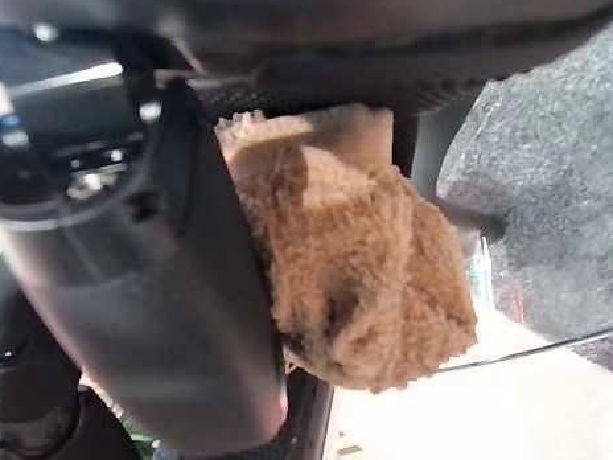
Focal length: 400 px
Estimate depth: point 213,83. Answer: 2.6 inches.
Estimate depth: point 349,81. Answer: 2.6 inches.
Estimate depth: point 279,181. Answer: 3.1 inches.
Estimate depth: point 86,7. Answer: 1.8 inches.
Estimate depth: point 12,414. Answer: 5.0 inches.
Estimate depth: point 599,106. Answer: 21.3 inches.
